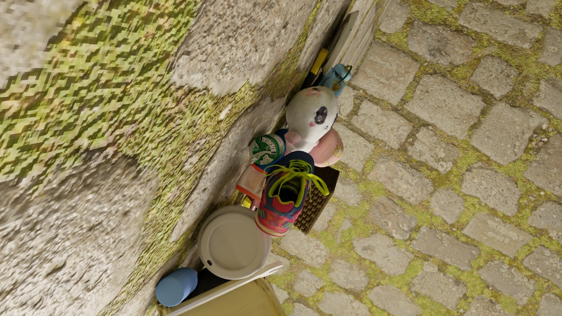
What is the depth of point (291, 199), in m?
0.70
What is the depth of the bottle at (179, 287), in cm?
70.8
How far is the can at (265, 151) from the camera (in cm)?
75.4
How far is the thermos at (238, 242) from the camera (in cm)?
79.9
